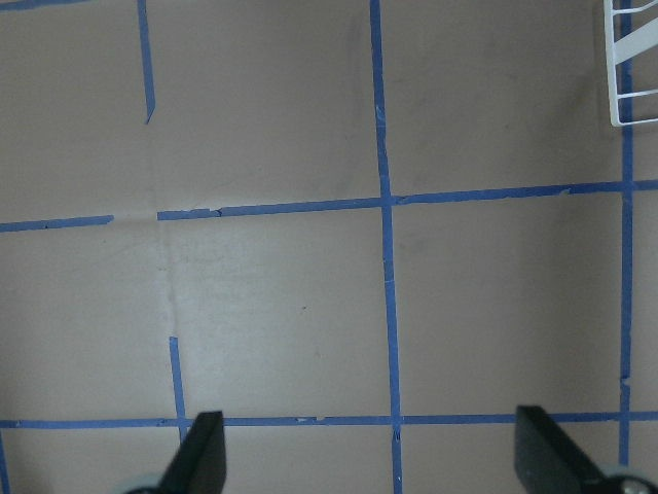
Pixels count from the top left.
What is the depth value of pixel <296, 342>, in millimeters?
530 millimeters
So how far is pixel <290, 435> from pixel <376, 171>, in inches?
12.2 inches
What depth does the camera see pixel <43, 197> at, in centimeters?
54.1 centimeters
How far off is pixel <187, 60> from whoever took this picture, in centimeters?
50.6 centimeters
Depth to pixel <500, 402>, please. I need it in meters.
0.514 meters
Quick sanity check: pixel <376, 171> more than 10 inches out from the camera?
Yep
